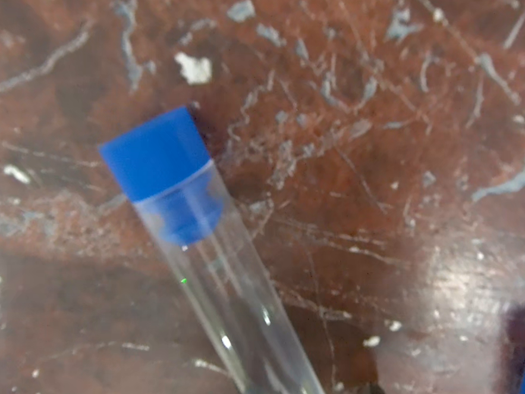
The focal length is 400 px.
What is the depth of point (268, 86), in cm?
7.2
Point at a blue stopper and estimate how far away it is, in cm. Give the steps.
Location: (158, 160)
Endpoints: (140, 125), (199, 240)
Size in pixels = √((199 - 140)² + (240 - 125)²) = 129 px
Physical size ≈ 2.3 cm
Distance = focal length · physical size / size in pixels = 400 · 2.3 / 129 = 7.1 cm
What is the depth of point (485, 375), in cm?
9.2
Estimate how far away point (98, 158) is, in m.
0.078
